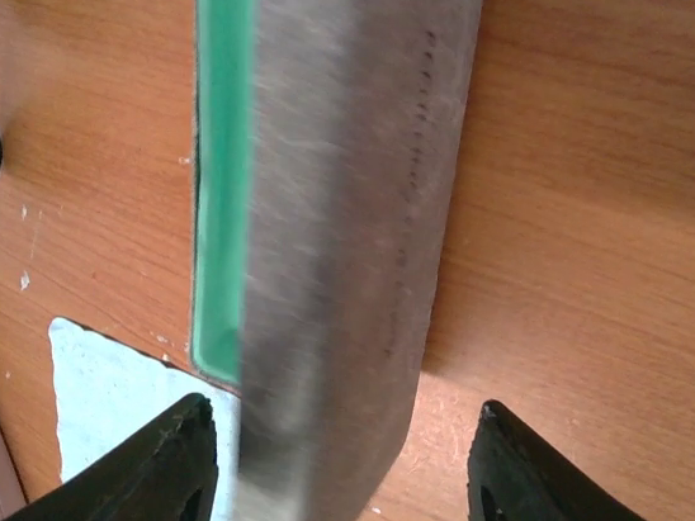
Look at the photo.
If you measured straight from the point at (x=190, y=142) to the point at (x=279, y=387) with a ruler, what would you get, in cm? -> Approximately 13.0 cm
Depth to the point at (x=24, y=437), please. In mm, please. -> Approximately 295 mm
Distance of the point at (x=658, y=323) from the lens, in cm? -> Approximately 12.9 cm
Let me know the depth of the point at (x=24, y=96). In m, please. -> Approximately 0.220 m
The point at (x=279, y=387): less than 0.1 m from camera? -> Yep
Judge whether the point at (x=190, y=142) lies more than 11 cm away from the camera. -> Yep
